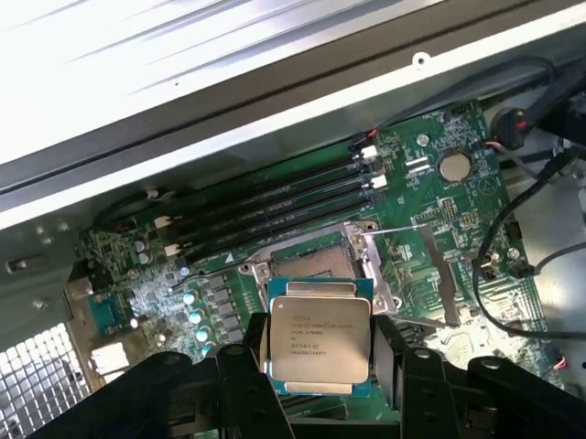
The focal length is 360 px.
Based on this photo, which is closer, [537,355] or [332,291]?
[332,291]

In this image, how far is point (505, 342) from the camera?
10.06 inches

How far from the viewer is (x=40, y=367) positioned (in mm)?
209

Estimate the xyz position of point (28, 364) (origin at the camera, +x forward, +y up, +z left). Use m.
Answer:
(0.202, -0.080, 0.150)

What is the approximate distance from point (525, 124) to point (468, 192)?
58 millimetres

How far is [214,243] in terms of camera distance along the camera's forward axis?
0.864 feet

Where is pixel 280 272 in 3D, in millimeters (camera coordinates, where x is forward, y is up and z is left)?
(257, -34, 8)

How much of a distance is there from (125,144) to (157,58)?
0.21 m

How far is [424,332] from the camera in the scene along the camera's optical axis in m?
0.24

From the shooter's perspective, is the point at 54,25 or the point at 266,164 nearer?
the point at 266,164

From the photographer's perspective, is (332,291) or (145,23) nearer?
(332,291)

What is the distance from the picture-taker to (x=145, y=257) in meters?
0.26

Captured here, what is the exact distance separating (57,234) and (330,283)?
17.1 cm

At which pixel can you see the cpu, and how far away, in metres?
[319,345], 0.138 metres

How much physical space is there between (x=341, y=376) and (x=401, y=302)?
5.36 inches

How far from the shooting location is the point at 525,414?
8.3 cm

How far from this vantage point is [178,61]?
0.914ft

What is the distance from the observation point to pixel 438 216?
0.831 feet
